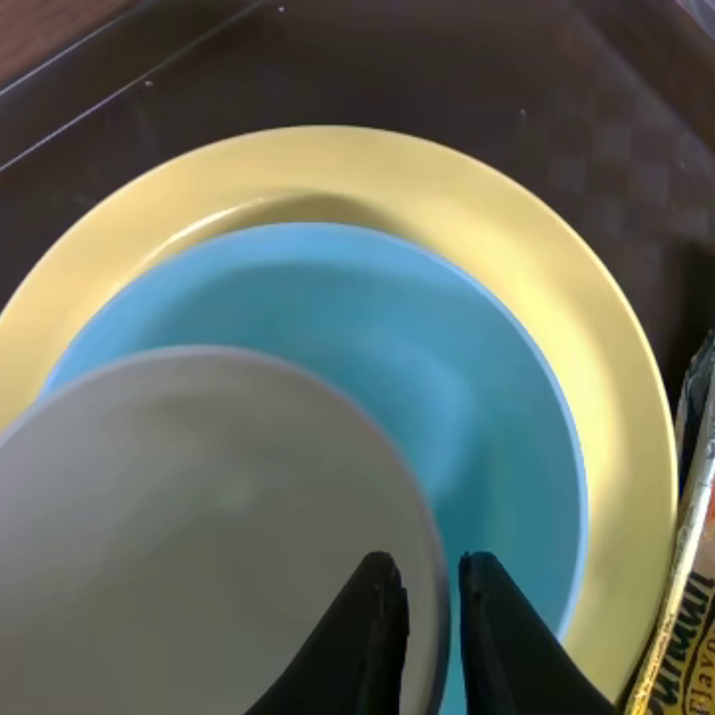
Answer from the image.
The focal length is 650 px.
Is the TCP nearer the blue bowl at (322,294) or the yellow round plate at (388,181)?
1. the yellow round plate
2. the blue bowl
Answer: 2
